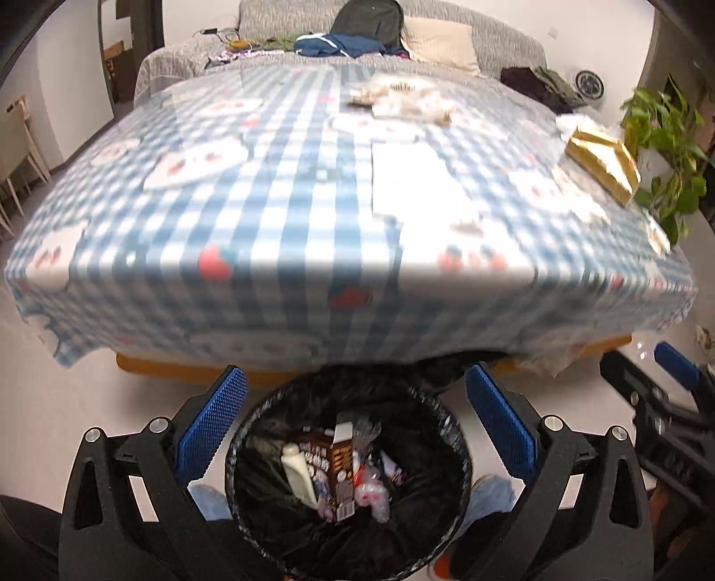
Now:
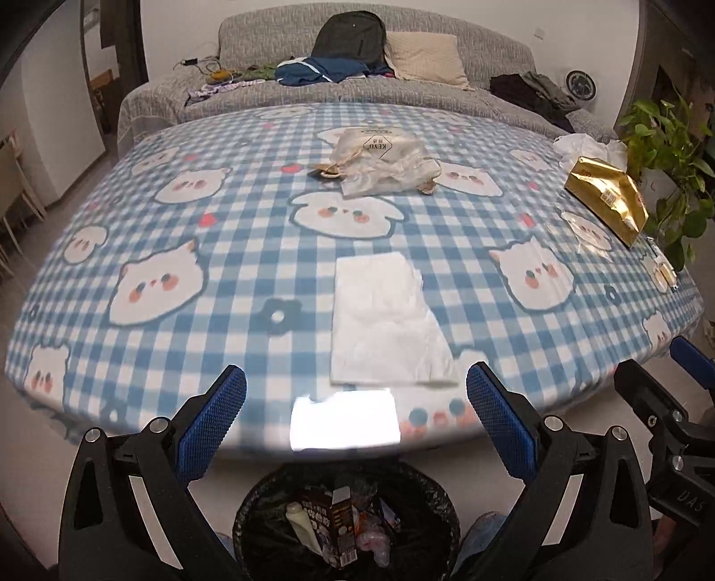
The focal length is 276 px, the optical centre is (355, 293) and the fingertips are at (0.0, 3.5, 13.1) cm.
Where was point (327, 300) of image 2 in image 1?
[367, 168]
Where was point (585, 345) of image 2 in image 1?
[587, 249]
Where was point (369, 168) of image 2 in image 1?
[396, 100]
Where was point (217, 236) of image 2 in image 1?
[261, 131]
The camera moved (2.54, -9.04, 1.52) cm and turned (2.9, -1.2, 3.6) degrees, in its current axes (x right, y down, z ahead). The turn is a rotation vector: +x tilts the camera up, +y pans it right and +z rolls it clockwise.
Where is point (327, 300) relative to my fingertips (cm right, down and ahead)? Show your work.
Same point in image 1: (367, 168)
Lens distortion: too large to triangulate
Depth ≈ 18.6 cm
Right of the camera = (x - centre x) * depth / focal length = (327 - 355) * 18.6 / 276 = -1.9 cm
Down from the camera = (y - centre y) * depth / focal length = (300 - 293) * 18.6 / 276 = 0.5 cm
Offset = (right, down, depth) - fingertips = (-1.9, 0.5, 18.6) - (0.0, 3.5, 13.1) = (-1.9, -3.0, 5.5) cm
If I closed now, would that point be between the fingertips? no
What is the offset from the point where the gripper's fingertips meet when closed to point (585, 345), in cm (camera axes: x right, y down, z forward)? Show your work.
Same point in image 1: (587, 249)
Lens distortion: too large to triangulate
Depth ≈ 16.9 cm
Right of the camera ≈ 19.4 cm
Down from the camera ≈ 4.4 cm
Offset = (right, down, depth) - fingertips = (19.4, 4.4, 16.9) - (0.0, 3.5, 13.1) = (19.4, 0.9, 3.8) cm
If I closed now, would that point be between the fingertips? no
